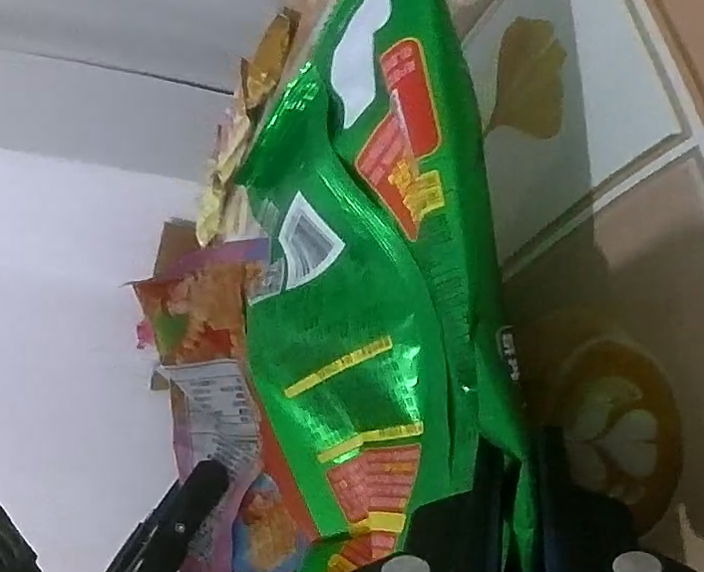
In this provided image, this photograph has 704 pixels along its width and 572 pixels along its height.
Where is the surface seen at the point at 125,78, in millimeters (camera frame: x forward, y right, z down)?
(1474, -622, -528)

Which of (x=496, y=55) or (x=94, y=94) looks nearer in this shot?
(x=496, y=55)

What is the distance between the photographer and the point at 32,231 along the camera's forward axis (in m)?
1.519

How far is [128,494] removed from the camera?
1584mm

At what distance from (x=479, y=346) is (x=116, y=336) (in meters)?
1.746

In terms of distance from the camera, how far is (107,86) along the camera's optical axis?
144.8 cm

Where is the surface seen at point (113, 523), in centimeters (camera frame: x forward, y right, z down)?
(154.3, -70.6, 64.0)

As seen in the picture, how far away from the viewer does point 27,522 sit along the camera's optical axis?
1.449m

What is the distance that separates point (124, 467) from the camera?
160.4 centimetres

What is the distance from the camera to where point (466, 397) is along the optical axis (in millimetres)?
119

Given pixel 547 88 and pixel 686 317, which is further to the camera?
pixel 547 88

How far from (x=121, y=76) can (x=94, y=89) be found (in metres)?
0.082

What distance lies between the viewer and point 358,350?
154 millimetres

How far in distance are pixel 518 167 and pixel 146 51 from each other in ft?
4.903

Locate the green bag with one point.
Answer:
(371, 283)

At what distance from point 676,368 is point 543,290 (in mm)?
49

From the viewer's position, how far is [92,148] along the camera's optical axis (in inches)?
54.92

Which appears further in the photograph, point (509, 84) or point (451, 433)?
point (509, 84)
